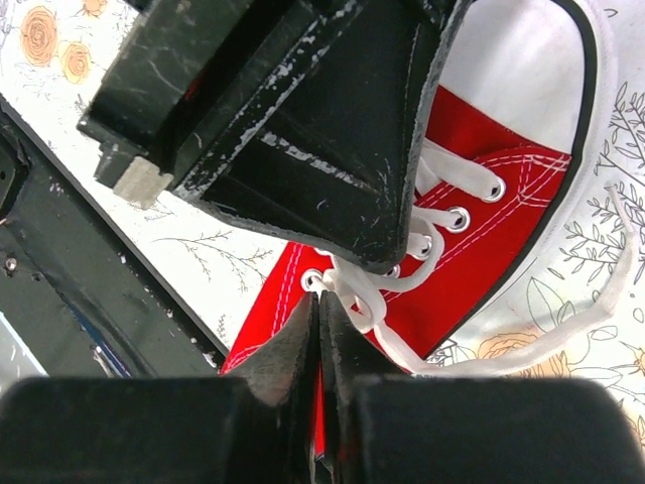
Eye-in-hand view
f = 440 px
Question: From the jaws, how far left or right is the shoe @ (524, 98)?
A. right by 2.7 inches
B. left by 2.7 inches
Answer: A.

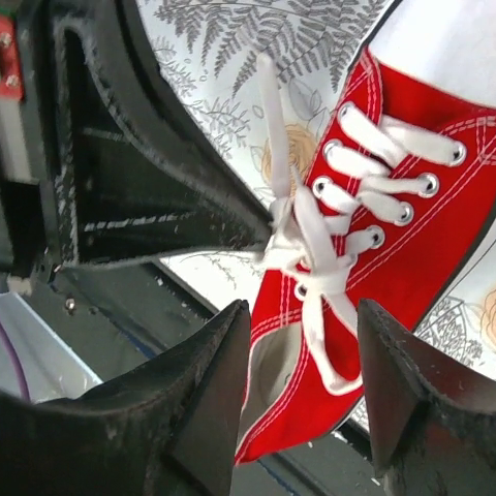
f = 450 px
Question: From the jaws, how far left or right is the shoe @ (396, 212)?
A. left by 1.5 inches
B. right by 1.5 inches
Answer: B.

